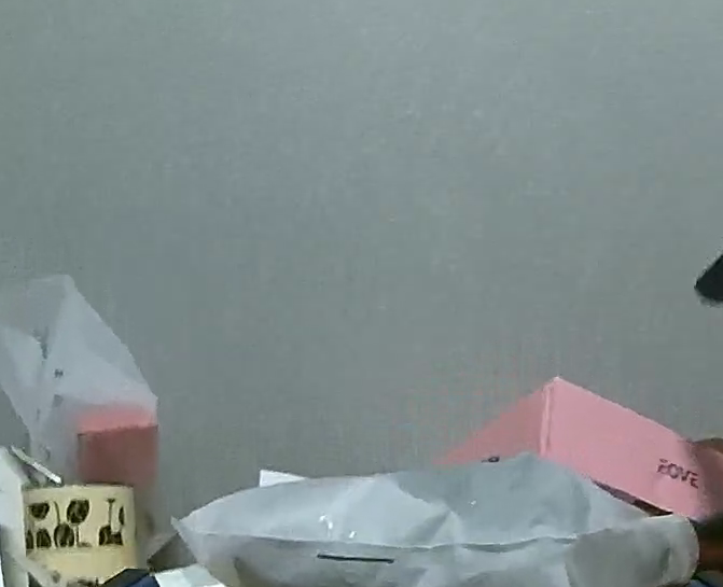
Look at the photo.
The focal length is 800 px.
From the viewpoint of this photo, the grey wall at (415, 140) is 660 mm away.
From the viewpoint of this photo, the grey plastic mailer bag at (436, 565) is 224 mm away.
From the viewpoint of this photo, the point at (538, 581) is 213 mm away.
